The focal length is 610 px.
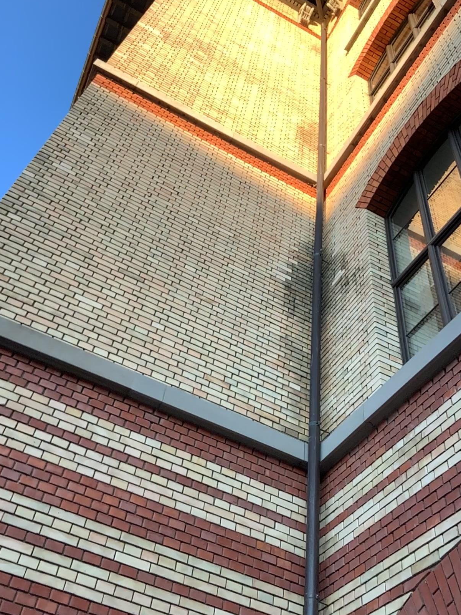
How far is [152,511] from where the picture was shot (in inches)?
171

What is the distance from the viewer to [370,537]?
415cm

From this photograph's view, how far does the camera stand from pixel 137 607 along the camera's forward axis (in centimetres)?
384

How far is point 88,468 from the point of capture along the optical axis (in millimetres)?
4323

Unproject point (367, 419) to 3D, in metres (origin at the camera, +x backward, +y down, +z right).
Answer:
(-4.78, 0.87, 1.07)

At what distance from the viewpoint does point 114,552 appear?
4013 millimetres

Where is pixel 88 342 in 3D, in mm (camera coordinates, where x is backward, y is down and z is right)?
(-4993, 281, -1150)

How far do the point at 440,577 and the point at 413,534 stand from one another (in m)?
0.38

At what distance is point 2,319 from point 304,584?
9.87 ft

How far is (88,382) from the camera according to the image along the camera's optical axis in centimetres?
478

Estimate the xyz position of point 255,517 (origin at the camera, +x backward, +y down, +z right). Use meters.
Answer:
(-4.68, 1.60, 0.19)

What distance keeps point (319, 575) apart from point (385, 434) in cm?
113

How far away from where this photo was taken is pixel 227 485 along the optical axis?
475cm

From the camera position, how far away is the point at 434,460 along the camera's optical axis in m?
3.89

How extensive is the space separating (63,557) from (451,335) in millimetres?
2904

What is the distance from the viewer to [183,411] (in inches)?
195
